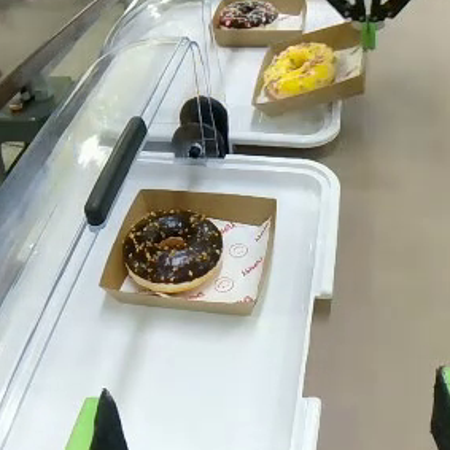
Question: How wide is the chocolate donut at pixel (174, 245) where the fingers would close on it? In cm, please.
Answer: 9.5

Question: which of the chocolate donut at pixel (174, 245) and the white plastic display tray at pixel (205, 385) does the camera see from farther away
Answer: chocolate donut

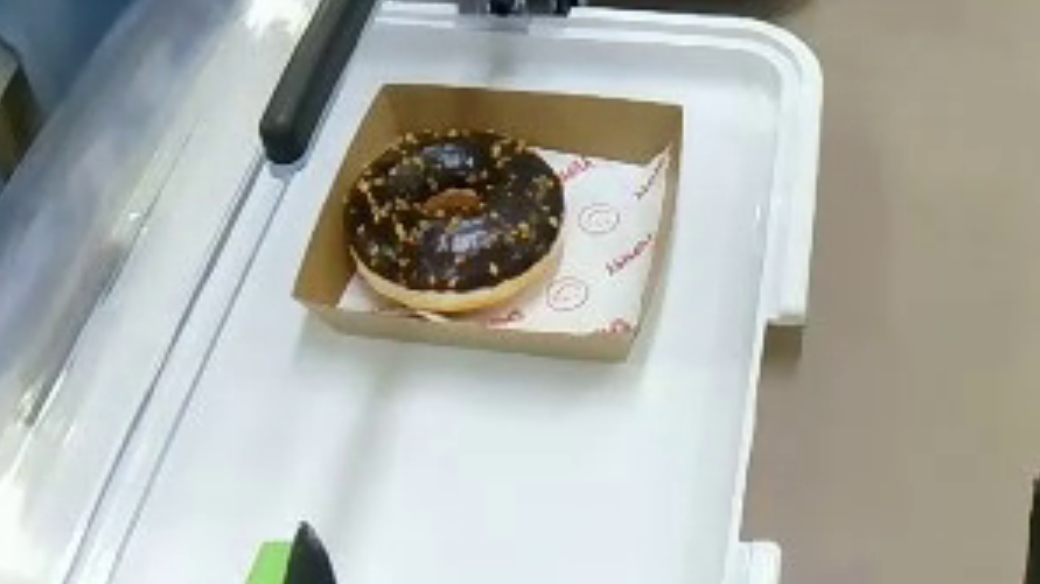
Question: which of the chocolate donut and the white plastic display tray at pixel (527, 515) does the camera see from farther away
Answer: chocolate donut

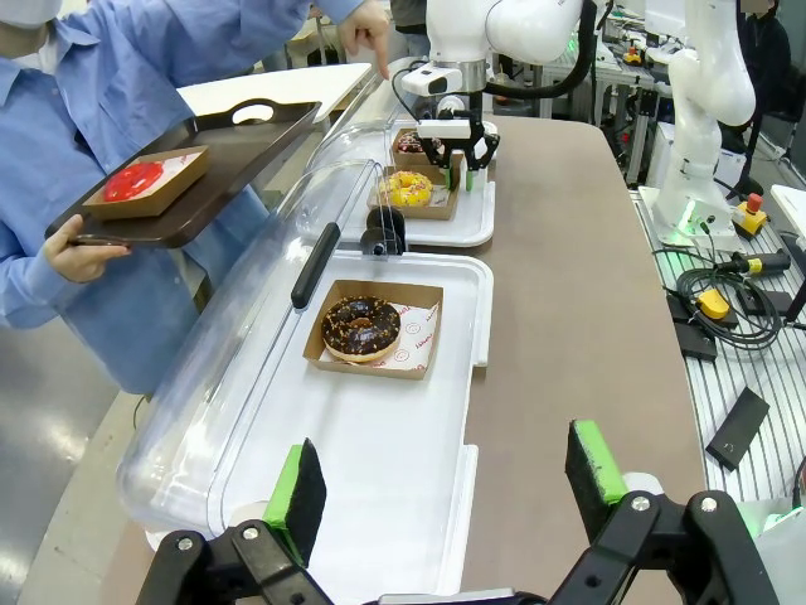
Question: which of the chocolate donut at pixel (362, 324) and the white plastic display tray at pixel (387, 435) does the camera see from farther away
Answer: chocolate donut

